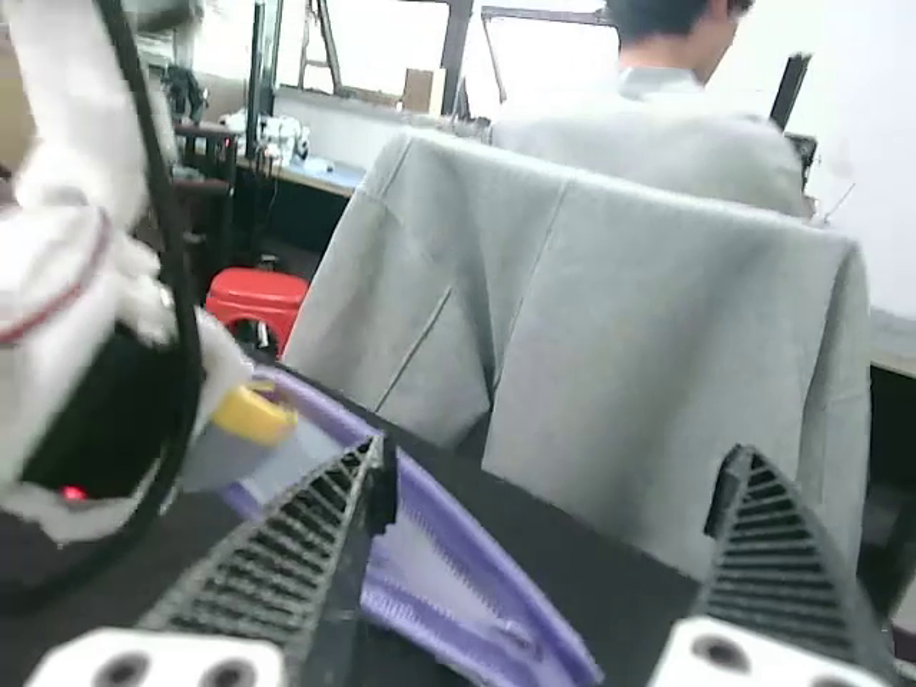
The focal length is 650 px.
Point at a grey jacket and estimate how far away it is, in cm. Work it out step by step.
Position in the image: (631, 329)
Endpoints: (332, 242), (867, 443)
Size in pixels = √((867 - 332)² + (443 - 242)²) = 572 px
Actual size ≈ 59.2 cm
Distance = focal length × actual size / size in pixels = 650 × 59.2 / 572 = 67.3 cm
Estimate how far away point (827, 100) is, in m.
1.85
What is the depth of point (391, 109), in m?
2.76
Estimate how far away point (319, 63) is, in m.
2.87
